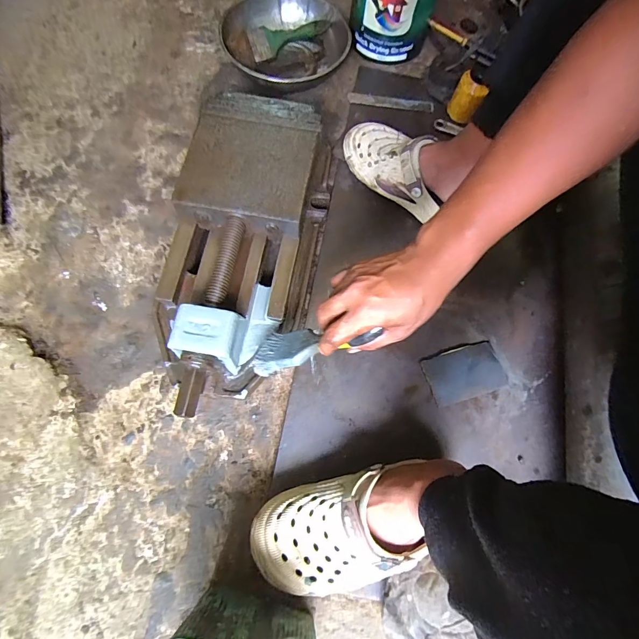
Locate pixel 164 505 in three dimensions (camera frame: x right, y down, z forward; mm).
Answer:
(-212, 254, 483)

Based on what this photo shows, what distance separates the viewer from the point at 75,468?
48.4 cm

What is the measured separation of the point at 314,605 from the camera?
1.494 feet

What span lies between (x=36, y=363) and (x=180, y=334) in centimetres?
26.4

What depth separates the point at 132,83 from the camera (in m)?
0.721

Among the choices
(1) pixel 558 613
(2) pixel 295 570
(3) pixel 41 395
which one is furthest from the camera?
(3) pixel 41 395

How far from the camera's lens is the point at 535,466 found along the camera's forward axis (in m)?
0.505

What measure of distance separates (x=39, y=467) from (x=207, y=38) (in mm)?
868

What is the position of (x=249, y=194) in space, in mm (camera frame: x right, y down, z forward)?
(-96, -173, 490)

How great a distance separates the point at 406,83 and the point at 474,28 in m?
0.215

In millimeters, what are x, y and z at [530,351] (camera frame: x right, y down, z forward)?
(333, 51, 560)

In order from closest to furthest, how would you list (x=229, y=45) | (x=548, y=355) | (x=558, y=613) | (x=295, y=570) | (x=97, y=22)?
(x=558, y=613) → (x=295, y=570) → (x=548, y=355) → (x=229, y=45) → (x=97, y=22)

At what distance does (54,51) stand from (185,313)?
2.493ft

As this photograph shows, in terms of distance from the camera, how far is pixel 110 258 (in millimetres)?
593

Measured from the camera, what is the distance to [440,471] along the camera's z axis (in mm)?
397

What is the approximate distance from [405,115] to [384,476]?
654 mm

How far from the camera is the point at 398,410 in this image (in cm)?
52.1

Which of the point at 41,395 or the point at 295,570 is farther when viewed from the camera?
the point at 41,395

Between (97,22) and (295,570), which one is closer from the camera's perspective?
(295,570)

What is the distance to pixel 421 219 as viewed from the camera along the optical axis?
0.591m

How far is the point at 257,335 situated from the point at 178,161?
1.285ft

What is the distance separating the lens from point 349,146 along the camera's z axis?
23.76 inches
